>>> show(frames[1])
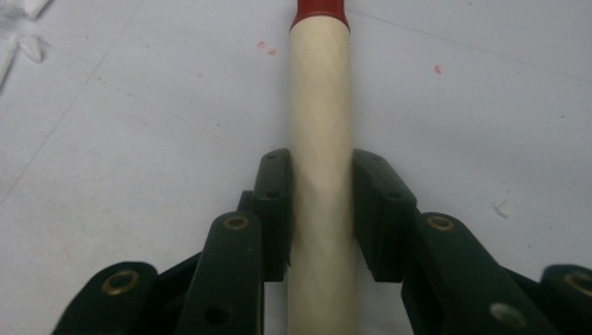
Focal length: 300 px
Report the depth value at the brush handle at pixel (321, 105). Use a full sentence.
The brush handle at pixel (321, 105) sits 3.6 inches from the camera.

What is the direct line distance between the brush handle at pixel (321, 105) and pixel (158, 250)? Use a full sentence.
The brush handle at pixel (321, 105) and pixel (158, 250) sit about 2.9 inches from each other.

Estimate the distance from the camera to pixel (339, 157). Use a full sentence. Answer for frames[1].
Pixel (339, 157) sits 3.5 inches from the camera.

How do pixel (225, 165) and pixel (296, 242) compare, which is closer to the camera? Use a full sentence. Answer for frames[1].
Depth-wise, of pixel (225, 165) and pixel (296, 242), the nearer is pixel (296, 242).

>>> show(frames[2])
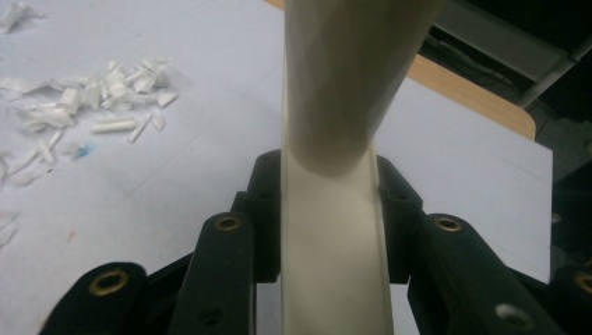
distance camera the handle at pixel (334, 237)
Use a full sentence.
From the lens, the handle at pixel (334, 237) is about 3.1 inches away.

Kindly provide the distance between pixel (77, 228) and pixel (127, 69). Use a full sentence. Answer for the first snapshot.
The distance separating pixel (77, 228) and pixel (127, 69) is roughly 2.6 inches.

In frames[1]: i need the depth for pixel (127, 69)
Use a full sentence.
Relative to the camera, pixel (127, 69) sits at a depth of 5.0 inches.

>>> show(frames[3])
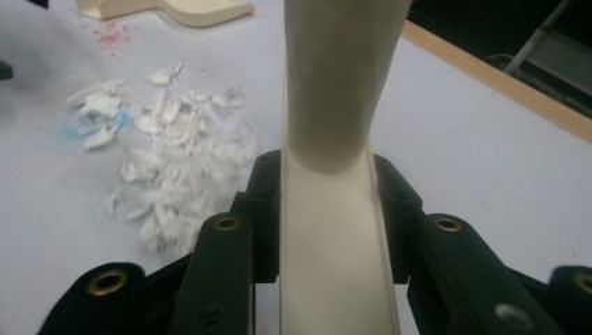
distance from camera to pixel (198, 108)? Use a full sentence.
Relative to the camera, pixel (198, 108) sits at a depth of 11.2 inches.

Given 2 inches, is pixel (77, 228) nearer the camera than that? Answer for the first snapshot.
No

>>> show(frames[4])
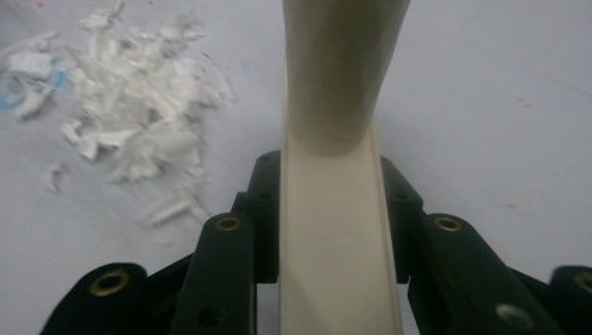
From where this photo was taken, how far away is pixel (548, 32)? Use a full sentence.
The picture puts pixel (548, 32) at a depth of 9.2 inches.

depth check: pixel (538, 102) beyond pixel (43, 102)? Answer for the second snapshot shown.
Yes

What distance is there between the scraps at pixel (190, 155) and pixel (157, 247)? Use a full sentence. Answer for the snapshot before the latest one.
Measured point to point, the scraps at pixel (190, 155) and pixel (157, 247) are 3.1 inches apart.

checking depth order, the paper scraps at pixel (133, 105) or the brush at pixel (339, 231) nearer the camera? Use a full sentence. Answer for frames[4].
Between the paper scraps at pixel (133, 105) and the brush at pixel (339, 231), the one that comes first in depth is the brush.

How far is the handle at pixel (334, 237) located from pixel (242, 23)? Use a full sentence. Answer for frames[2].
Between the handle at pixel (334, 237) and pixel (242, 23), the distance is 12.3 inches.

